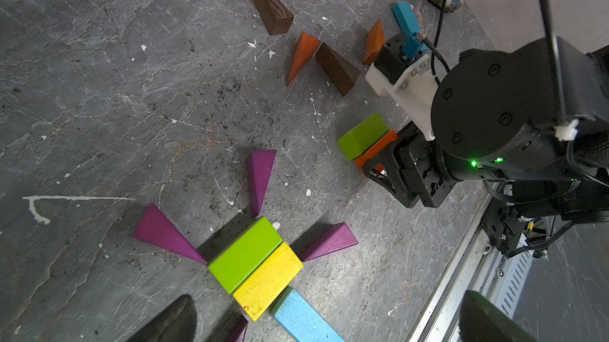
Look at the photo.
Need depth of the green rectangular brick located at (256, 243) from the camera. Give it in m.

0.235 m

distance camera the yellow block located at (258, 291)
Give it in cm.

22.7 cm

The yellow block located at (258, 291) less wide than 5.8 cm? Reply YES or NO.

YES

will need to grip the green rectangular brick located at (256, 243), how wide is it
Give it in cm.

2.9 cm

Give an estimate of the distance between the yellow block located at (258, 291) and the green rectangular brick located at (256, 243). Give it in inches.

1.5 in

